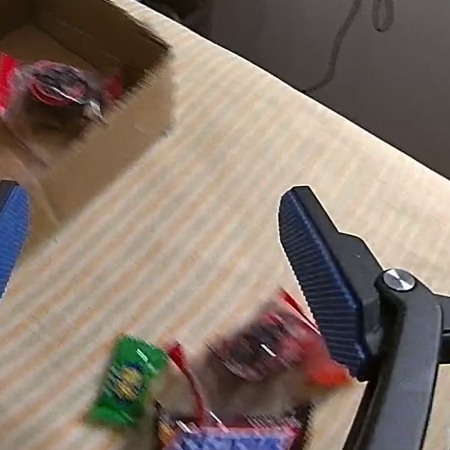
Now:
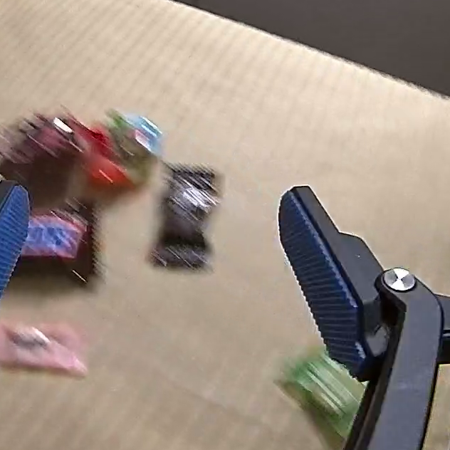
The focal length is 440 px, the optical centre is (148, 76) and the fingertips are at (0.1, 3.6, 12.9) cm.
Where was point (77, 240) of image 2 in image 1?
[290, 444]
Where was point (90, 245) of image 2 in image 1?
[300, 446]
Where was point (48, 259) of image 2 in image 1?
out of view
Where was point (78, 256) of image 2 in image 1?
out of view
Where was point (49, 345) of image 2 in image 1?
out of view
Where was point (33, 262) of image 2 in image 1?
out of view
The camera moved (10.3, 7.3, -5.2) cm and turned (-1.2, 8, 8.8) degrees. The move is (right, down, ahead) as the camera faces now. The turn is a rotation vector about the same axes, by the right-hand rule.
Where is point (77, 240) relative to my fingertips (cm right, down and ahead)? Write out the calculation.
In image 1: (290, 444)
Lens distortion: too large to triangulate
Estimated depth ≈ 20.0 cm
Right of the camera ≈ -3.4 cm
Down from the camera ≈ 7.9 cm
From the fingertips = (right, down, depth) − fingertips = (-3.4, 7.9, 20.0) − (0.1, 3.6, 12.9) = (-3.5, 4.3, 7.1) cm
Would the fingertips close on that exact spot? no
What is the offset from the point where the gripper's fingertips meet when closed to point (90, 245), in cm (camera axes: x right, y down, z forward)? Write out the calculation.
In image 1: (300, 446)
Lens distortion: too large to triangulate
Estimated depth ≈ 20.3 cm
Right of the camera ≈ -2.8 cm
Down from the camera ≈ 8.3 cm
From the fingertips = (right, down, depth) − fingertips = (-2.8, 8.3, 20.3) − (0.1, 3.6, 12.9) = (-2.9, 4.7, 7.4) cm
Would the fingertips close on that exact spot? no
